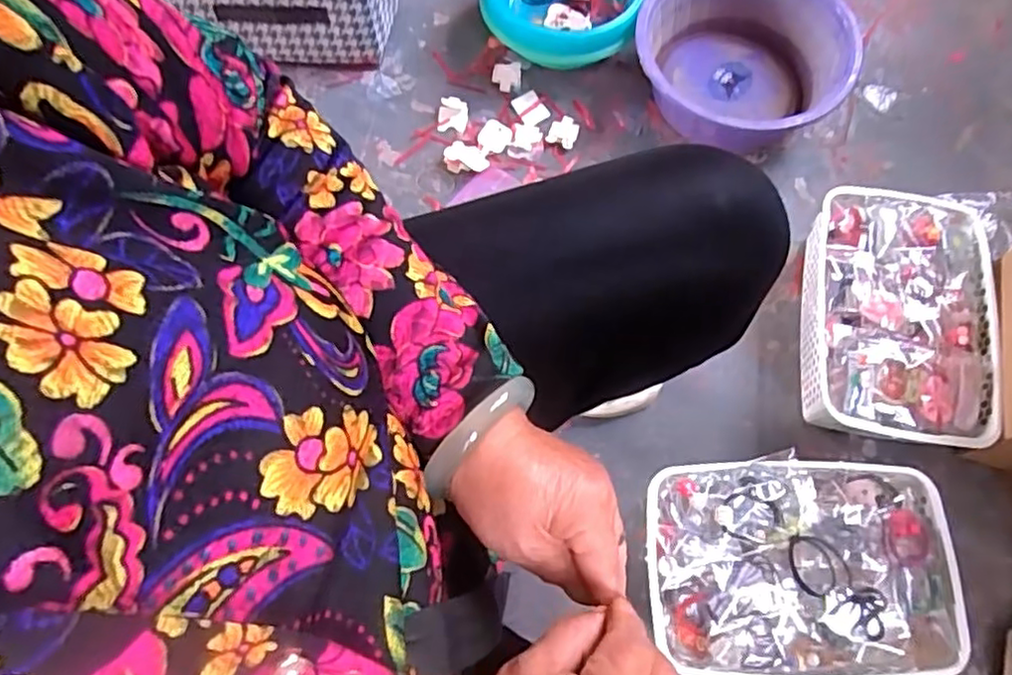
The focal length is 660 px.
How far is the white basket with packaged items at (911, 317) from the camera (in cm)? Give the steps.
Edges: (897, 191), (897, 441)
Physical span ≈ 29.6 cm
Span in pixels = 441 - 191 = 250 px
Distance = focal length · physical span / span in pixels = 660 · 29.6 / 250 = 78.1 cm
